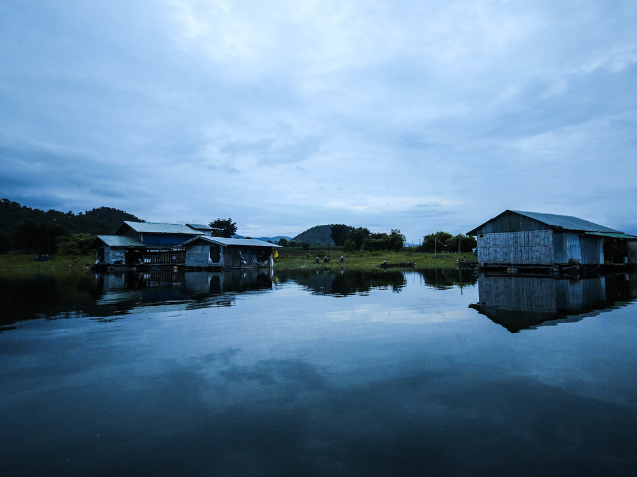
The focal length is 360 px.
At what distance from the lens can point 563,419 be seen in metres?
4.58

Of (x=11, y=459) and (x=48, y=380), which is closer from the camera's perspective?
(x=11, y=459)

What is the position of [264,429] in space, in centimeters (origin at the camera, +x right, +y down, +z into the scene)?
(-68, 241, 459)

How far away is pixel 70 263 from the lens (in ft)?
190

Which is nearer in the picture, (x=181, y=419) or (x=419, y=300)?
(x=181, y=419)

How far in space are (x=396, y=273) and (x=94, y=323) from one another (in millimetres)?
28810

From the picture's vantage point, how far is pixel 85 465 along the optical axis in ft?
13.0

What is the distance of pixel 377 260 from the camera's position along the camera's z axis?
61092 millimetres

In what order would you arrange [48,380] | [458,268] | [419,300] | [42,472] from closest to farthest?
[42,472]
[48,380]
[419,300]
[458,268]

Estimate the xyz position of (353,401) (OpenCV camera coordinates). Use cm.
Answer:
(52, 241, 530)

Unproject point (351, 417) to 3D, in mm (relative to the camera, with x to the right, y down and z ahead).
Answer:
(455, 2398, 4820)

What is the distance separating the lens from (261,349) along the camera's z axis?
8.28m

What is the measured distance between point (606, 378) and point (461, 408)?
3.06m

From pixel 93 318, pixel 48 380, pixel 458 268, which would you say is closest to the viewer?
pixel 48 380

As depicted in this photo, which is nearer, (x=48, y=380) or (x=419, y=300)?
(x=48, y=380)

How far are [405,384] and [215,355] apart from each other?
4140mm

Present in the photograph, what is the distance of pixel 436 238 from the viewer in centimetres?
7182

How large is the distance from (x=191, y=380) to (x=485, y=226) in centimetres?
3780

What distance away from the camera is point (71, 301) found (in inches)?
666

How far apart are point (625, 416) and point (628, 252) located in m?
45.3

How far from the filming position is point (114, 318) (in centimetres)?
1252

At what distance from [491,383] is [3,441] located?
678 centimetres

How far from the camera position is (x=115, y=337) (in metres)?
9.78
